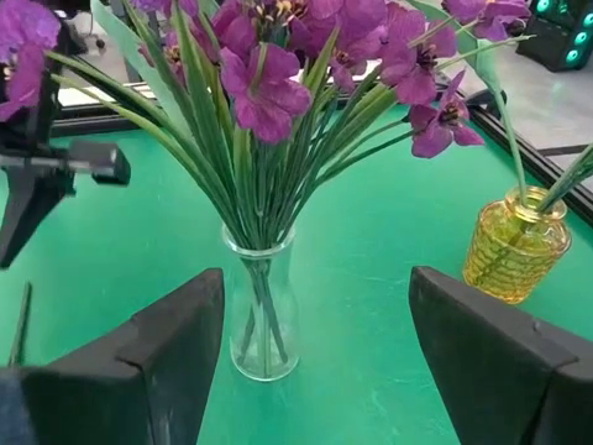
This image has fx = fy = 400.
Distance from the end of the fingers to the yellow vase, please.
288 mm
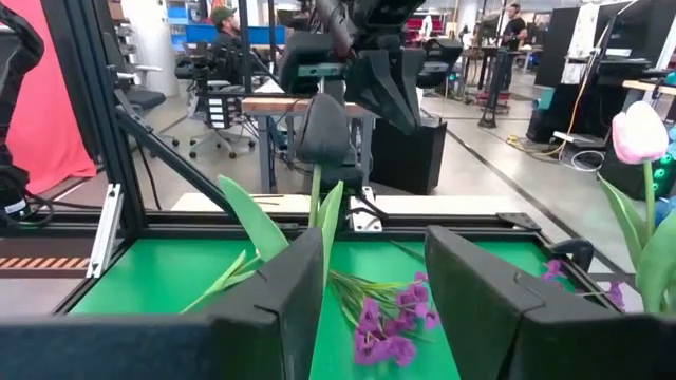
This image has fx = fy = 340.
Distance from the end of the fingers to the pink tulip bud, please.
274 mm
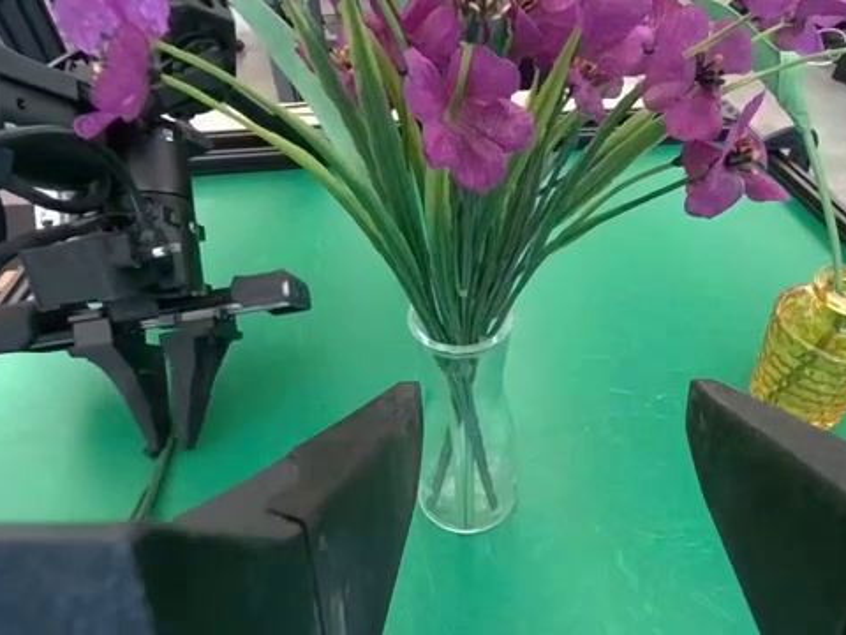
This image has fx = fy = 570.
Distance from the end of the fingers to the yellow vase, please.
287 mm
